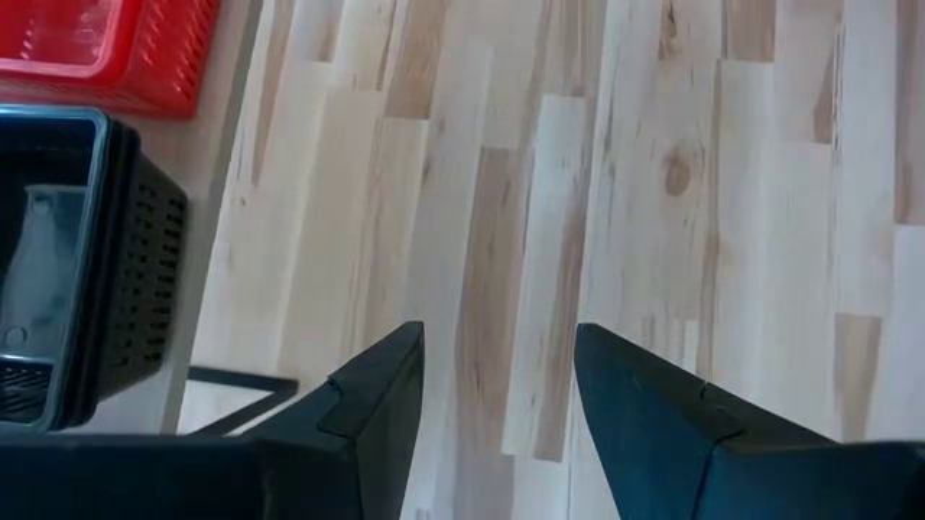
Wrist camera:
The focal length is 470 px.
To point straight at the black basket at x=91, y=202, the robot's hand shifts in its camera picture up.
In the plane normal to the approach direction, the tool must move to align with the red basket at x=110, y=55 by 14.9 cm to the left and 7.0 cm up.
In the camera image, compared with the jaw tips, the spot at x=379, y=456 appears lower.
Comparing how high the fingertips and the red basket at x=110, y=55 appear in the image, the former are lower.
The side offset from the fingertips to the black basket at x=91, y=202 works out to 14.3 cm to the left.
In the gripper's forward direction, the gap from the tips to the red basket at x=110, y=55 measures 10.0 cm.
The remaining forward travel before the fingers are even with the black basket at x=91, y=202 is 6.5 cm.
